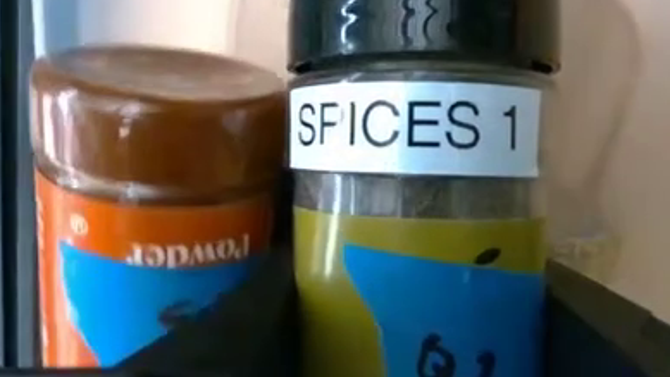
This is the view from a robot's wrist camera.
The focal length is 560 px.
The spice jar seen at column 419, row 116 — depth?
(1) 3.8 cm (2) 7.4 cm
2
how far away is point column 166, row 154 from the camera in this shot
(1) 8.4 cm (2) 17.9 cm (3) 38.0 cm
1
Camera distance of the brown cap seen at column 155, row 129?
(1) 14.6 cm (2) 8.3 cm
2
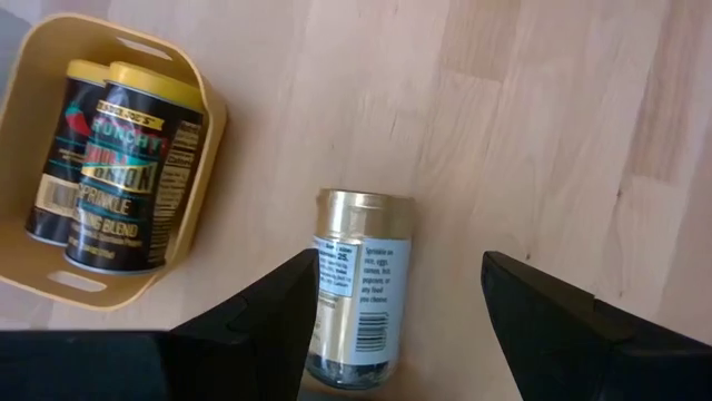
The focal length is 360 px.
The spice jar seen at column 362, row 283 — depth?
(1) 19.9 cm (2) 9.5 cm (3) 87.7 cm (4) 41.8 cm
1
how far away is point column 481, row 329 from the camera in this shot
(1) 13.6 cm (2) 25.7 cm
2
Camera distance of point column 616, row 150?
(1) 48.4 cm (2) 24.8 cm (3) 94.4 cm
2
